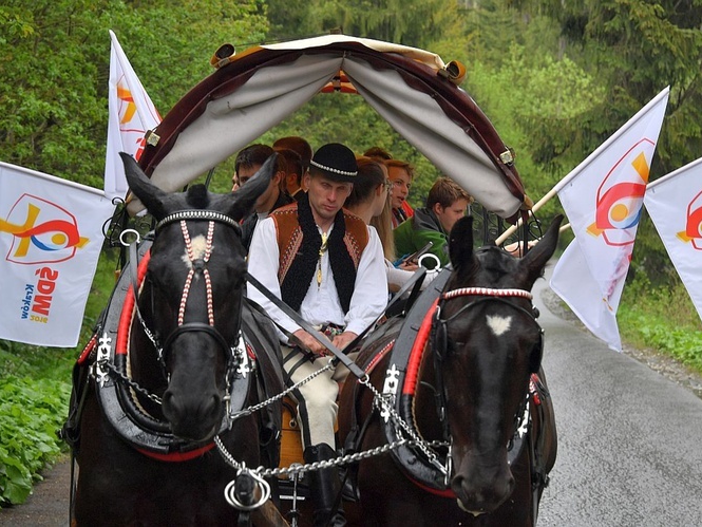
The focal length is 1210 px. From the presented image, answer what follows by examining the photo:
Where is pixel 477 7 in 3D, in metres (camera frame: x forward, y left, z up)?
(73.82, -7.72, 15.57)

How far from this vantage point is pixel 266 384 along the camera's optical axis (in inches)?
217

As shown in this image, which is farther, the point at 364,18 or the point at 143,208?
the point at 364,18

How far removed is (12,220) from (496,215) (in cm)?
252

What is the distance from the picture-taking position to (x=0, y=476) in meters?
8.43

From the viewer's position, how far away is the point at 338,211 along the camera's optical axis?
651cm

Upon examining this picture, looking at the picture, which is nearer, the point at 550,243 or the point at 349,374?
the point at 550,243

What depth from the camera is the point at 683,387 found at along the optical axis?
15.5 m

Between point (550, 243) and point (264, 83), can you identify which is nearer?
point (550, 243)

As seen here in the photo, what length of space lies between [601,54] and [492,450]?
861 inches

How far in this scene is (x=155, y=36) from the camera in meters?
15.0

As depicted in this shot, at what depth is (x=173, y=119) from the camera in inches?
224

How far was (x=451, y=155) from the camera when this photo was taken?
230 inches

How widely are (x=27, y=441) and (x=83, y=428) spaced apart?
470 cm

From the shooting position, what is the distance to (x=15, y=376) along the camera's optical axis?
11845 millimetres

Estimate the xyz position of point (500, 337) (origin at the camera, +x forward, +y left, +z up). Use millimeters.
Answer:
(4320, -535, -264)

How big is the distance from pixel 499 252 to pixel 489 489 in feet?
3.21

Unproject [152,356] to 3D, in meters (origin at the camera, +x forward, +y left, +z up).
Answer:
(4.59, 0.75, -0.35)

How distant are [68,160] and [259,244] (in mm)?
7189

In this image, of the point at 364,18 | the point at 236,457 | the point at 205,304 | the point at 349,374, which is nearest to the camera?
the point at 205,304

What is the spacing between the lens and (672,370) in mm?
17388

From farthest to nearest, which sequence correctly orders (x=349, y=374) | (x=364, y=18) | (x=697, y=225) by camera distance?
(x=364, y=18) > (x=697, y=225) > (x=349, y=374)

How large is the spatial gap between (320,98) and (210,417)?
28802 mm
